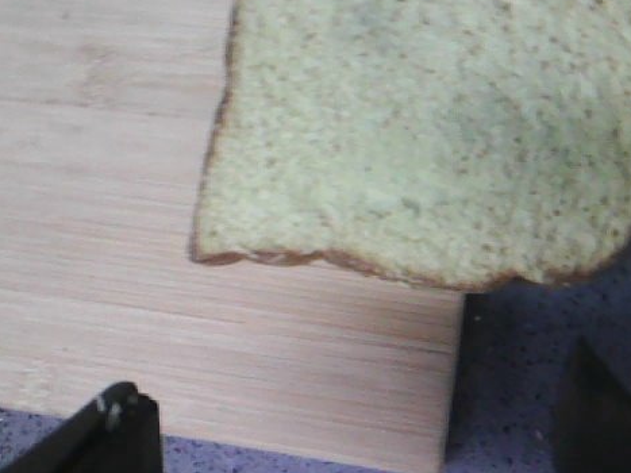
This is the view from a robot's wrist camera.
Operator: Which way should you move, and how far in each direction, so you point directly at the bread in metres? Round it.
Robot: Right by 0.03 m, up by 0.03 m.
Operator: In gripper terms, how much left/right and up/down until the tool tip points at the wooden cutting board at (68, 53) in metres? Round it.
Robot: Left by 0.10 m, up by 0.05 m.
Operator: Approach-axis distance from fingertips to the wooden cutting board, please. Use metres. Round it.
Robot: 0.16 m.
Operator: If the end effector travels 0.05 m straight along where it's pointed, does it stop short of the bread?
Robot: Yep.
